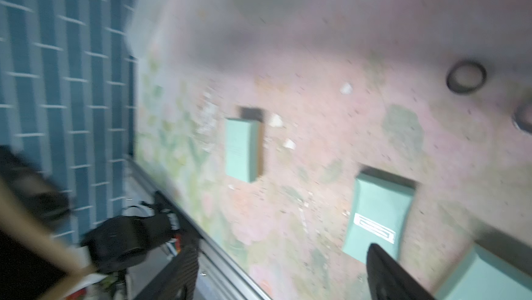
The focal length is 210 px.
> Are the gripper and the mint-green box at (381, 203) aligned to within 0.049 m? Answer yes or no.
No.
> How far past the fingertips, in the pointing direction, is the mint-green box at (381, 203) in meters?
0.08 m along the approach axis.
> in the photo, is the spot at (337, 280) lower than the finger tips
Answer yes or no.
Yes.
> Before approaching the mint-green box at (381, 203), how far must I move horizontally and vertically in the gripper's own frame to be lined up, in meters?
Shift 0.10 m right and 0.05 m down.
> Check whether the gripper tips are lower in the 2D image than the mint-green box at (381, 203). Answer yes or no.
Yes.
